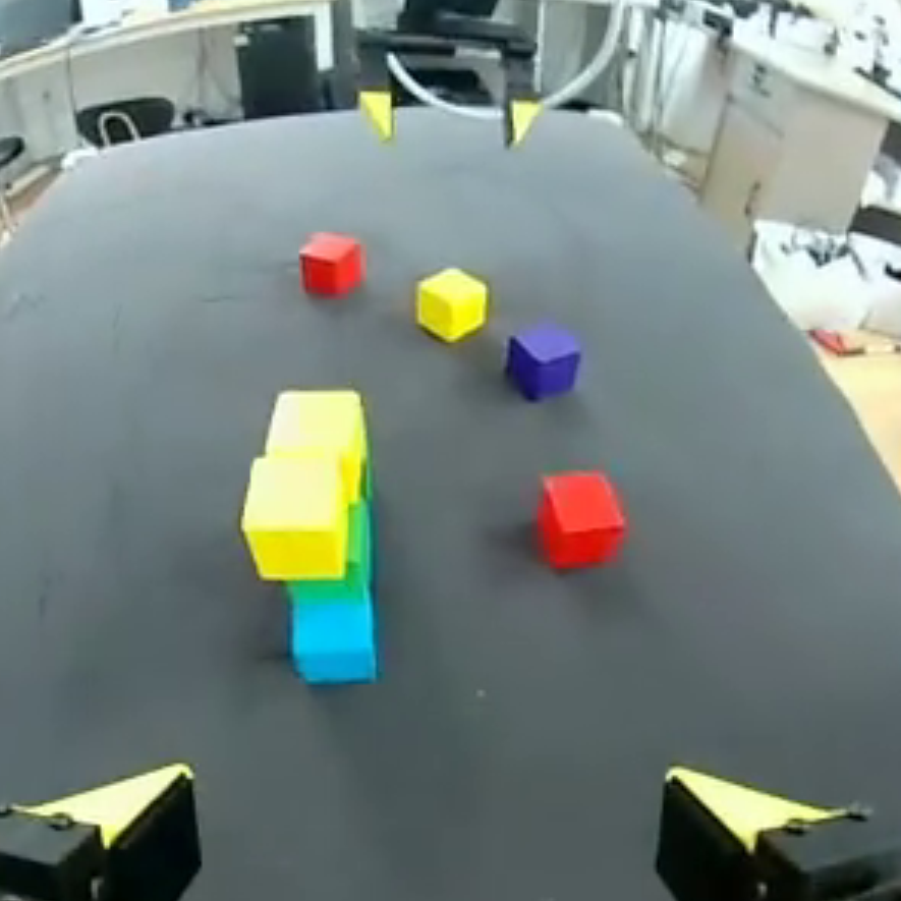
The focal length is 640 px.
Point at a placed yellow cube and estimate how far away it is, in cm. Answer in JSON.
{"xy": [319, 423], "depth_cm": 22.2}
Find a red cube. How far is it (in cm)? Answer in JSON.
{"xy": [584, 523], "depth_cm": 27.5}
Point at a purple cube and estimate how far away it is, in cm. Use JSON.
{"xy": [542, 355], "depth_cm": 33.6}
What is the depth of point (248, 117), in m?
2.062
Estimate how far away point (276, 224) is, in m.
0.477
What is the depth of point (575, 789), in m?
0.239
